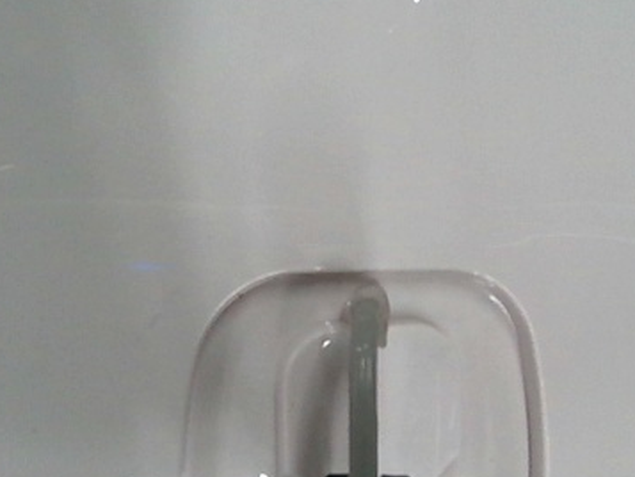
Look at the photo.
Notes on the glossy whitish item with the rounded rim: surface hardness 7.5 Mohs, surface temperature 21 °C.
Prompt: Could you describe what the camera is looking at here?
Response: The view shows a smooth, shiny, pale grey surface with a few faint marks on it. In the lower part there is a rounded, glossy whitish shape with a raised rim, and a narrow grey-green bar runs up the middle of it from the bottom edge.

Prompt: I'd like the distance from the camera to point <27, 9>.
Response: 17.3 centimeters, roughly.

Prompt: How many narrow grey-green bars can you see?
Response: There is one narrow grey-green bar.

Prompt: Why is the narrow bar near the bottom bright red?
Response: The bar isn't bright red; it is a dull grey-green.

Prompt: Compute the depth of the point @ <363, 396> in camera coordinates.
Response: The camera is 14.8 centimeters from the point @ <363, 396>.

Prompt: Less than 10 centimeters between the lens and point <70, 433>? Reply YES or NO.
Response: NO

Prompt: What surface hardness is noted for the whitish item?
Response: 7.5 Mohs

